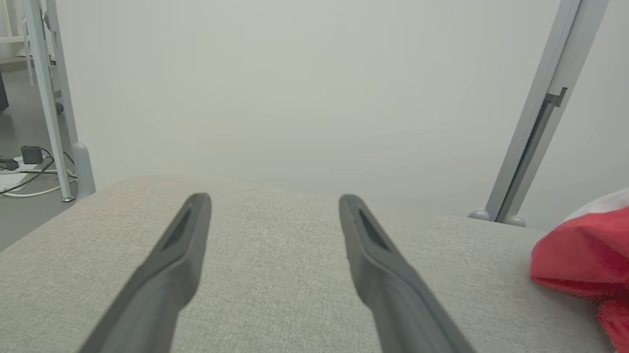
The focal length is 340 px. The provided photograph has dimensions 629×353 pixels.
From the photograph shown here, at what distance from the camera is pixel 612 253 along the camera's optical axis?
0.870ft

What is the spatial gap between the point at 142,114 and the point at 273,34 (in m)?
0.365

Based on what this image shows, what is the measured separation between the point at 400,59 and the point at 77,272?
597 millimetres

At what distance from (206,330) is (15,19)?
358.6 cm

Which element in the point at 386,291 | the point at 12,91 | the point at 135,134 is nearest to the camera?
the point at 386,291

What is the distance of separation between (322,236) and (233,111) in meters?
0.463

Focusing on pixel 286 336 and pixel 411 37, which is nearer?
pixel 286 336

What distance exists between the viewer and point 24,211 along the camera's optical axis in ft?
3.174

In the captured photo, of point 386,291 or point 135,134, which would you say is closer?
point 386,291

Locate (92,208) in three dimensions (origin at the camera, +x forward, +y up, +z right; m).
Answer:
(0.373, -0.038, -0.260)

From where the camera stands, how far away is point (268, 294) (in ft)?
0.883

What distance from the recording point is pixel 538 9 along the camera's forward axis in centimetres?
58.0

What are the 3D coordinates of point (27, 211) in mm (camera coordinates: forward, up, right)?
(969, -109, -900)

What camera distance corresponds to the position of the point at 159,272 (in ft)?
0.238

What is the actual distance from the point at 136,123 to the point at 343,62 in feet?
1.649

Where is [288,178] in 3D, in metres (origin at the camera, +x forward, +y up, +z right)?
(0.772, -0.006, -0.059)

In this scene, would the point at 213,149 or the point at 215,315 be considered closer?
the point at 215,315

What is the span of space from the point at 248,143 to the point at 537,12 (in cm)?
57.9

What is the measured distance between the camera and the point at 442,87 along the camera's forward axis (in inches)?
25.55

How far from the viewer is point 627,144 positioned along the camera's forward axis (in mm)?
640

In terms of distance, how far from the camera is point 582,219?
0.967 ft

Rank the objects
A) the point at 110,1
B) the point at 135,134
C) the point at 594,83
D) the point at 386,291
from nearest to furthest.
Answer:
1. the point at 386,291
2. the point at 594,83
3. the point at 110,1
4. the point at 135,134

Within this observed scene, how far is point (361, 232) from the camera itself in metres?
0.089
